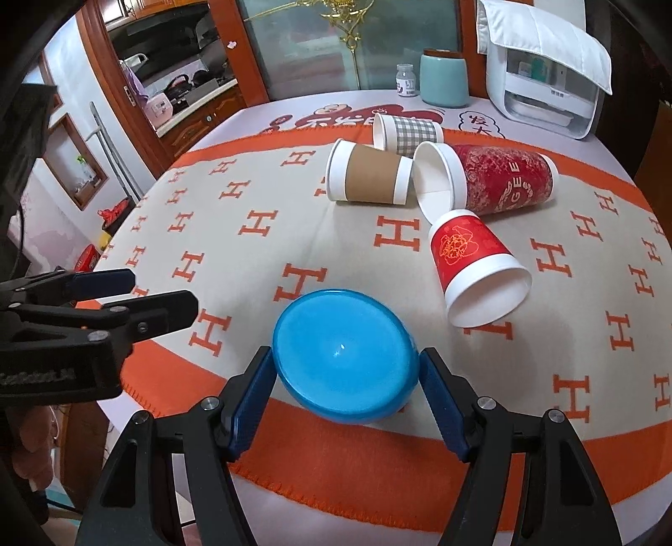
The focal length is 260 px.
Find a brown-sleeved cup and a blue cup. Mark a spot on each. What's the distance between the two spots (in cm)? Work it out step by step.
Brown-sleeved cup: at (370, 179), depth ≈ 25.8 cm
Blue cup: at (345, 356), depth ≈ 10.8 cm
Offset in the image plane ≈ 14.7 cm
Depth offset = 25.8 - 10.8 = 15.0 cm
Straight-line distance = sqrt(offset in the image plane^2 + depth offset^2) = sqrt(14.7^2 + 15.0^2) = 21.0 cm
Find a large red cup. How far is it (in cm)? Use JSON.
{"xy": [496, 179], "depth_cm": 20.4}
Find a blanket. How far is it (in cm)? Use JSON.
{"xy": [261, 202], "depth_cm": 34.7}
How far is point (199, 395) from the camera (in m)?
0.21
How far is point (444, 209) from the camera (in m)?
0.26
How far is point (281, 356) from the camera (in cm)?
11.0
